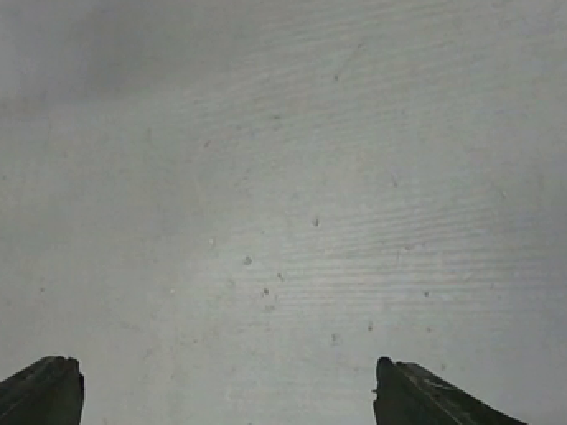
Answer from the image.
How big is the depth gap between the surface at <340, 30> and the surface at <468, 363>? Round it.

2 inches

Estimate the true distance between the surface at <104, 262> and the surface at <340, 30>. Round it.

7 inches

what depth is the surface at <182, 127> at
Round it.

13 inches

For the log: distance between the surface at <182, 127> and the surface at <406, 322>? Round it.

6 inches

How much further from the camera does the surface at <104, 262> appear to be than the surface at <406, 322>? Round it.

2 inches

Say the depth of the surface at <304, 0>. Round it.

13 inches

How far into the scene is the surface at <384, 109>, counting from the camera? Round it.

12 inches

